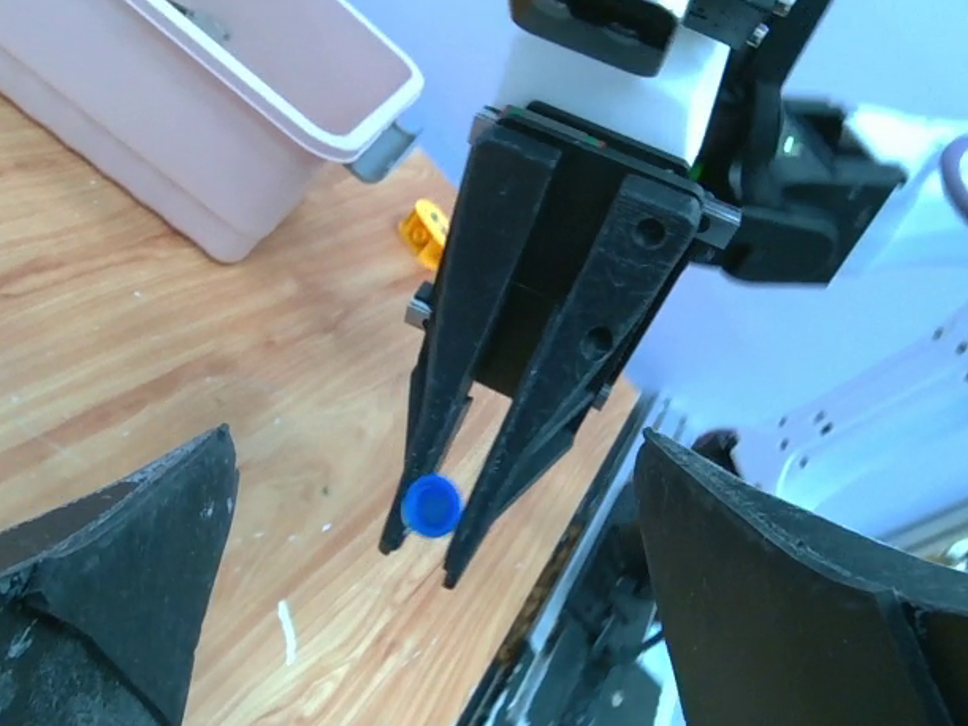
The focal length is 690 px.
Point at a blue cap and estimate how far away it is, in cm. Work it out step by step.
Pixel: (433, 504)
Endpoints: (419, 532), (446, 478)
Size in pixels = sqrt((446 - 419)^2 + (532 - 478)^2) = 60 px
Physical size: about 1.3 cm
Distance = focal length * physical size / size in pixels = 690 * 1.3 / 60 = 14.9 cm
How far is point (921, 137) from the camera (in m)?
0.297
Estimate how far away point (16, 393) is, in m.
0.353
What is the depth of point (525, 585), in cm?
50.8
